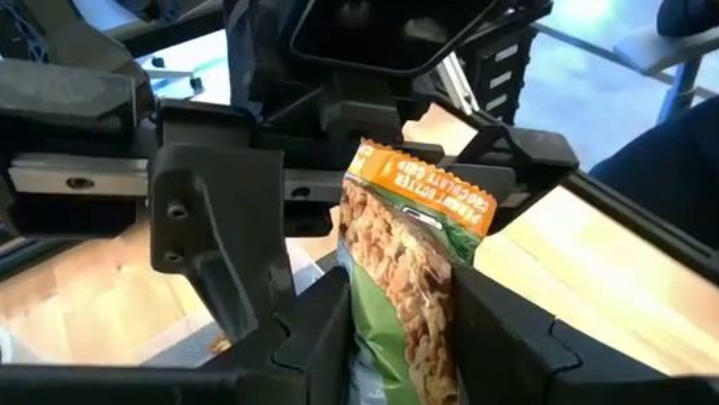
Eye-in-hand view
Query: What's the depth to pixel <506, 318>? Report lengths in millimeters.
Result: 75 mm.
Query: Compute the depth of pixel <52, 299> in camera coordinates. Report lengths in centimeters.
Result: 38.0 cm.
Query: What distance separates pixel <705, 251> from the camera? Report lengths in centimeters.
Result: 36.5 cm.
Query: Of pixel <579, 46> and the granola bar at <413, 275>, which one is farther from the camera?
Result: Pixel <579, 46>.
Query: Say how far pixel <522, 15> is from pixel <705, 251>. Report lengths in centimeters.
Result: 41.1 cm.
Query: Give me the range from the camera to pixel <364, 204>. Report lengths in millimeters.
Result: 99 mm.
